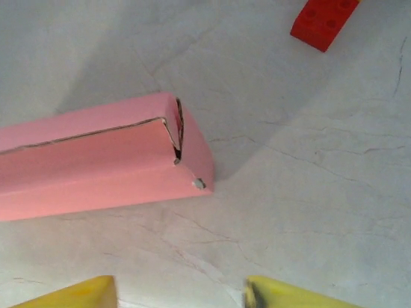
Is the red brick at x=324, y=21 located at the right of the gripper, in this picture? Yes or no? yes
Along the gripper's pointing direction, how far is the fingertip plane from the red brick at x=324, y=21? 17.1 centimetres
